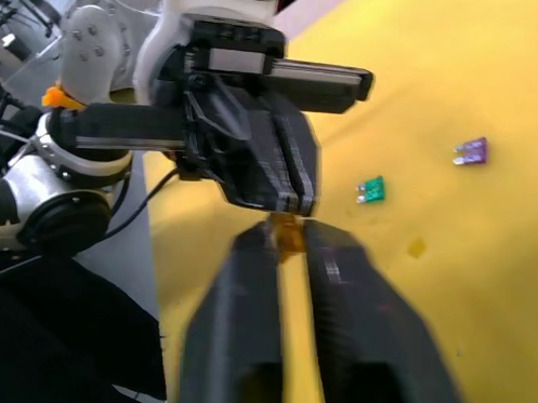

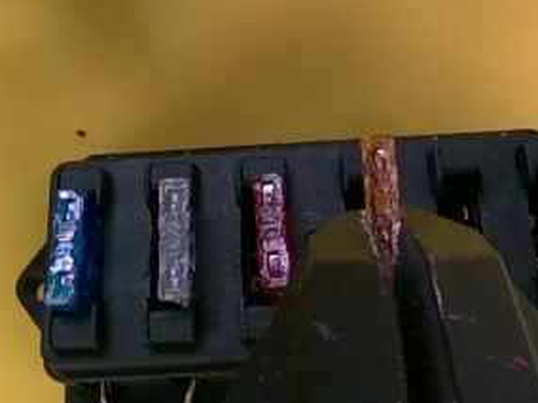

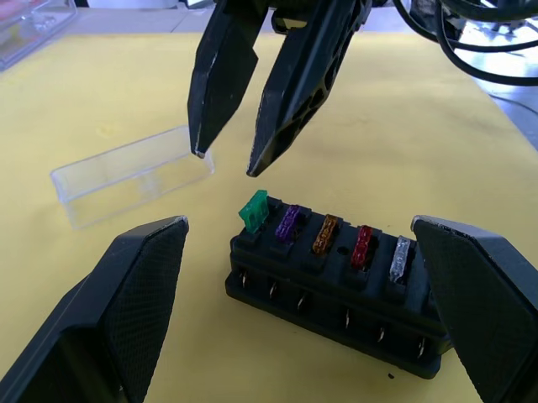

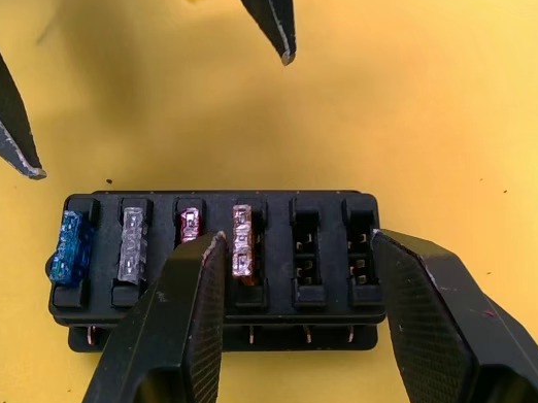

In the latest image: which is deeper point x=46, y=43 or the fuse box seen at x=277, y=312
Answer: My answer is point x=46, y=43.
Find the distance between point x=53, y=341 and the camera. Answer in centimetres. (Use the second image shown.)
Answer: It's 12.4 centimeters away.
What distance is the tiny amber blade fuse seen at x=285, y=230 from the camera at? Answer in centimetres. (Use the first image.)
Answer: Maybe 9.1 centimeters.
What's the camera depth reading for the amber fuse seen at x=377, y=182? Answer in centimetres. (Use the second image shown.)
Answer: That's 9.8 centimeters.
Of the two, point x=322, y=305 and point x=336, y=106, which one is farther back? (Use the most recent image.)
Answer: Point x=336, y=106, it's more distant.
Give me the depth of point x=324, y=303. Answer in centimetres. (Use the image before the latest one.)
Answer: It's roughly 14.7 centimeters from the lens.
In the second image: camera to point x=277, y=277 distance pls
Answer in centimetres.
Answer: The camera is 12.6 centimeters from point x=277, y=277.
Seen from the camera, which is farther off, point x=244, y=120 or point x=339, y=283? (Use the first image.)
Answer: Looks like point x=244, y=120.
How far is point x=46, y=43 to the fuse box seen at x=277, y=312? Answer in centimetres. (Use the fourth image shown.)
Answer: Looks like 14.6 centimeters.
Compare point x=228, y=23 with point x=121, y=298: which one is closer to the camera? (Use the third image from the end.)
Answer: Going with point x=121, y=298.
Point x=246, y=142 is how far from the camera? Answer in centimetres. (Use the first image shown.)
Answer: Depth: 11.0 centimeters.
